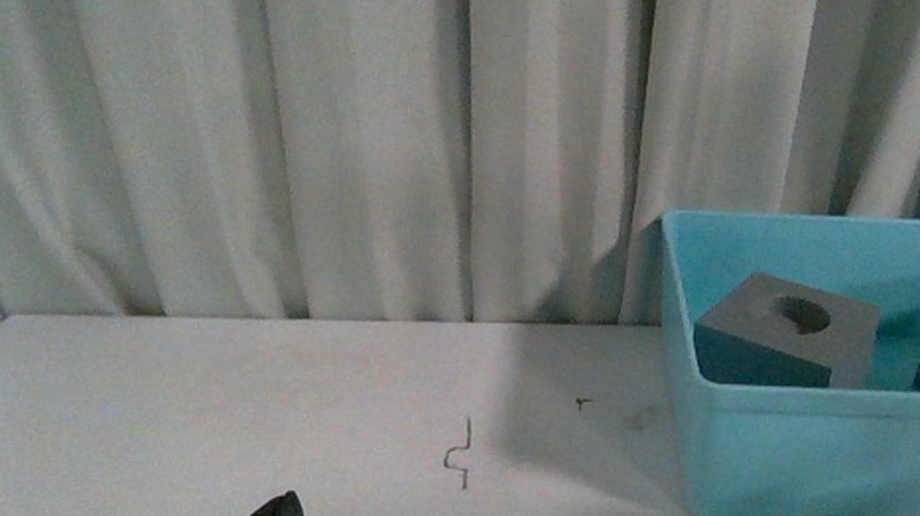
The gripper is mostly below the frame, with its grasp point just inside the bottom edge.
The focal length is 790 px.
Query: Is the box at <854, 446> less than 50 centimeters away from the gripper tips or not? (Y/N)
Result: Y
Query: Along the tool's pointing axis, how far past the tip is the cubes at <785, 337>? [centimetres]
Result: 33.6 centimeters
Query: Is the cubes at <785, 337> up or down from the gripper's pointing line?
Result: down
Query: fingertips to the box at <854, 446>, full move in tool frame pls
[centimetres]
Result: right: 16.1 centimeters, down: 19.0 centimeters, forward: 25.7 centimeters
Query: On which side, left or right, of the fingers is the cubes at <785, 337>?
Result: right
